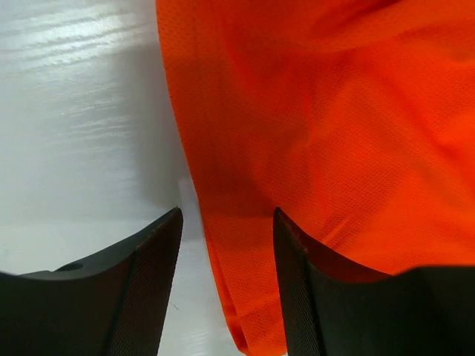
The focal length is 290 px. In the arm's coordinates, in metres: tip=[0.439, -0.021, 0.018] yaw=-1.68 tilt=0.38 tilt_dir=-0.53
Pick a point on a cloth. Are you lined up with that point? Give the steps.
Cloth: pixel (327, 110)
Spot straight below the gripper: (224, 207)
Gap right in the picture ≈ 0.047 m
Gap up in the picture ≈ 0.050 m
Picture right, in the arm's axes = (cos(yaw), sin(yaw)) = (cos(-1.68), sin(-1.68)) = (-0.109, -0.994)
Picture up, in the arm's axes = (-sin(yaw), cos(yaw)) = (0.994, -0.109)
Move = gap right × picture right + gap up × picture up = 0.047 × (-0.109, -0.994) + 0.050 × (0.994, -0.109) = (0.045, -0.052) m
New position = tip + move = (0.439, -0.021) + (0.045, -0.052) = (0.484, -0.073) m
Length of the move = √(0.045² + (-0.052)²) = 0.069 m
Lined up (within 0.02 m)? 0.069 ≥ 0.02, so no
